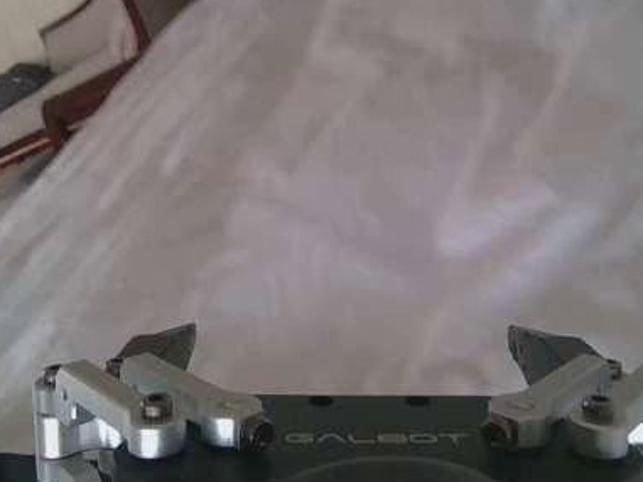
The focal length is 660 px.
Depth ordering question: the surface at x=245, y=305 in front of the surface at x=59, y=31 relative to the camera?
Yes
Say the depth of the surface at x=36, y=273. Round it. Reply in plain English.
Depth: 62 cm.
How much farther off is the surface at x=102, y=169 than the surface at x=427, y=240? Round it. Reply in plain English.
41 cm behind.
